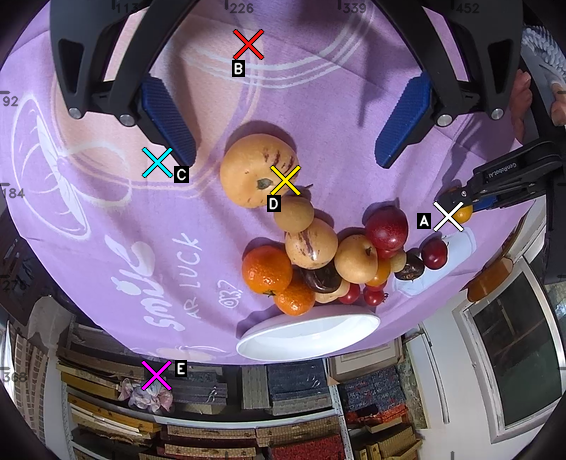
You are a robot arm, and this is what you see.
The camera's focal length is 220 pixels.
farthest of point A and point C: point A
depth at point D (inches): 4.8
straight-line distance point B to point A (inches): 9.3
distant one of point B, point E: point E
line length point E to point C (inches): 52.5
